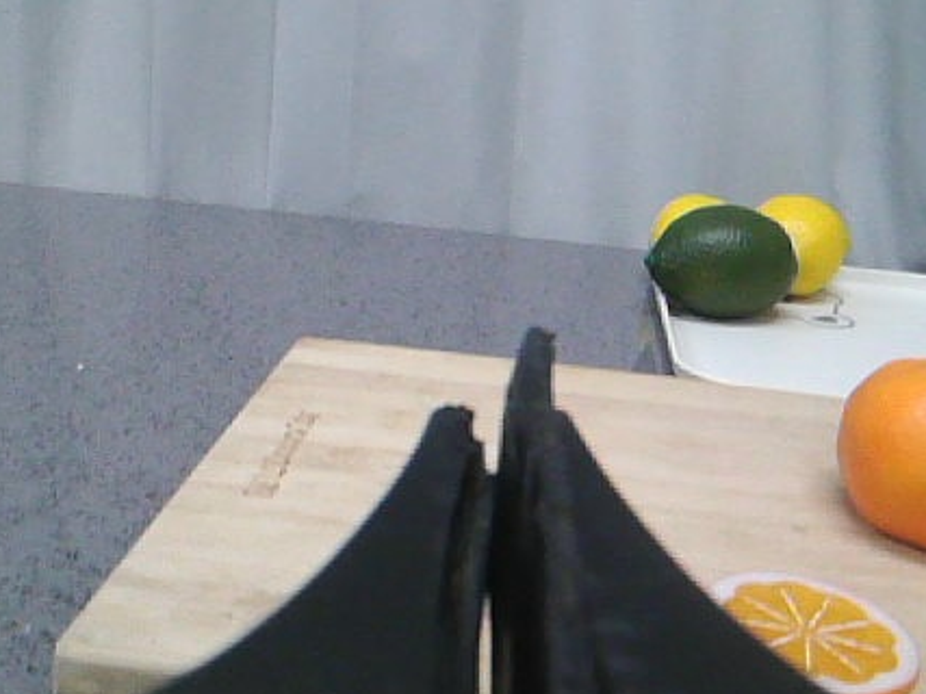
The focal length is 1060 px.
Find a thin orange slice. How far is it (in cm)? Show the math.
Position in the image: (816, 634)
Edge pixels: (740, 574), (912, 689)
Span in pixels = sqrt((912 - 740)^2 + (689 - 574)^2) = 207 px
Actual span ≈ 5.7 cm
Depth = focal length * actual span / span in pixels = 1060 * 5.7 / 207 = 29.2 cm
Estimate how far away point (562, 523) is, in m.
0.091
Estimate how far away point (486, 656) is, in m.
0.115
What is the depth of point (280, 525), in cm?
32.8
